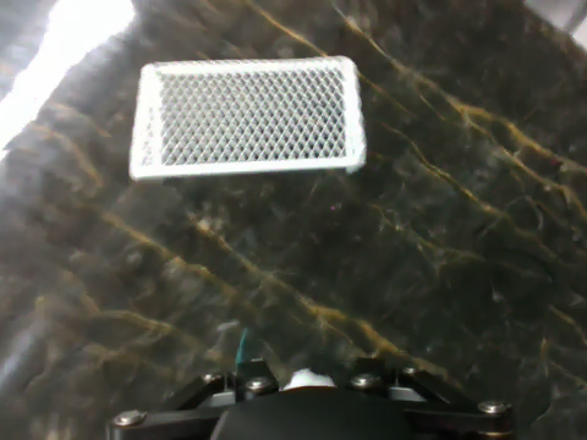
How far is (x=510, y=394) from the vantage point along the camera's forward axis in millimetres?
327

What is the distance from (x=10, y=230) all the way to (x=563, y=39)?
34.5 cm

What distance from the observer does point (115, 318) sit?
0.326 metres

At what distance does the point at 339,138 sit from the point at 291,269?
8.2 cm

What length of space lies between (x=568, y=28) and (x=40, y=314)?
355mm

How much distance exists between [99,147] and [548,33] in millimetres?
275

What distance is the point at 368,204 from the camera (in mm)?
327

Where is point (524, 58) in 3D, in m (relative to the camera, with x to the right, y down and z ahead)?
(0.139, -0.098, 0.327)

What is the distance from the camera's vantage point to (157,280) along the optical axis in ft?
1.070

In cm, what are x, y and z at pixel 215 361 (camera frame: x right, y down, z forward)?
(-4.5, 8.2, 32.6)

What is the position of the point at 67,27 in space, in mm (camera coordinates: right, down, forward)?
(-130, -111, 327)

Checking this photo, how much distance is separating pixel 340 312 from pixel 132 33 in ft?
0.668

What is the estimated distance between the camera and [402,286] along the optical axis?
1.072 ft

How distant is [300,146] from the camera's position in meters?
0.322

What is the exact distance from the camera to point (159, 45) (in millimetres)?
327

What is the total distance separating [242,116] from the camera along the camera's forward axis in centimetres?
32.3

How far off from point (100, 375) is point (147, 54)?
188 mm

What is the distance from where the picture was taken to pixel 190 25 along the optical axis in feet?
1.074
